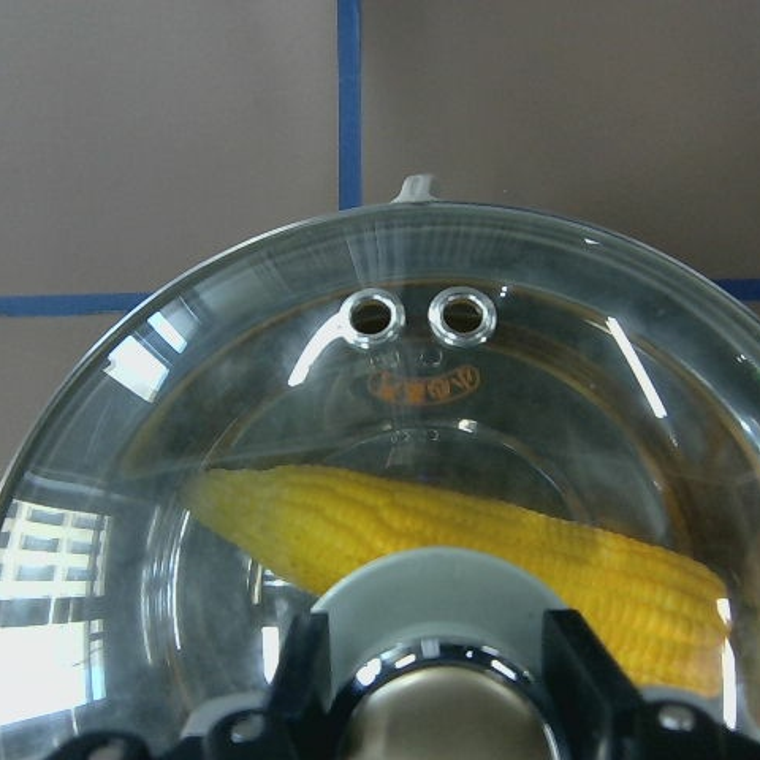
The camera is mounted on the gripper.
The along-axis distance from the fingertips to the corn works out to 0.074 meters.
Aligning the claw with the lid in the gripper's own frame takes 0.029 meters right and 0.051 meters up.
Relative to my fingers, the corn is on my left.
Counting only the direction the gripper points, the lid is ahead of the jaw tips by 0.094 meters.
